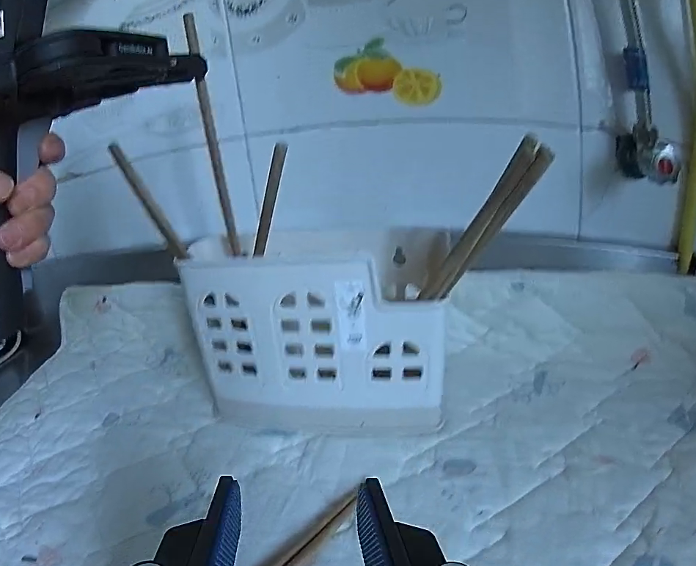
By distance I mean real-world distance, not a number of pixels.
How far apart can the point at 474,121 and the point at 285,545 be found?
0.38 m

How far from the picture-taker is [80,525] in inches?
9.57

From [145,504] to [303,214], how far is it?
0.32 metres

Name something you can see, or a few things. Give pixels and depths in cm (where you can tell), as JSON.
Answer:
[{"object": "white quilted cloth", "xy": [590, 466], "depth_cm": 27.3}, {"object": "gripped chopstick", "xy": [215, 158]}, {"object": "holder", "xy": [318, 356], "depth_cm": 31.6}]

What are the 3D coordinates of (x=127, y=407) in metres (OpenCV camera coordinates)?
(-0.208, 0.112, 0.381)

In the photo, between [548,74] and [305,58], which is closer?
[548,74]

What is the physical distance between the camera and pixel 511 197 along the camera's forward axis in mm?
239

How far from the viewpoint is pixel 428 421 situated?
327 millimetres

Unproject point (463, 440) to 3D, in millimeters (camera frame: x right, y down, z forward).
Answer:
(89, 113, 315)

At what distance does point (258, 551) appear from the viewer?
0.23 metres

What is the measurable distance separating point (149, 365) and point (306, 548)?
0.31m

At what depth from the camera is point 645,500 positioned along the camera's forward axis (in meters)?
0.23

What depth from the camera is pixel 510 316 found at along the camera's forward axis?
0.42 m

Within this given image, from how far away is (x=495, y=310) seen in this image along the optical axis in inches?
16.50

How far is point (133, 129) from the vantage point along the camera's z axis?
18.26 inches

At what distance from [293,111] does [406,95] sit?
11.1 cm

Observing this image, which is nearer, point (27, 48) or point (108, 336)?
point (27, 48)

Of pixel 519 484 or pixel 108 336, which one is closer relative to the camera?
pixel 519 484
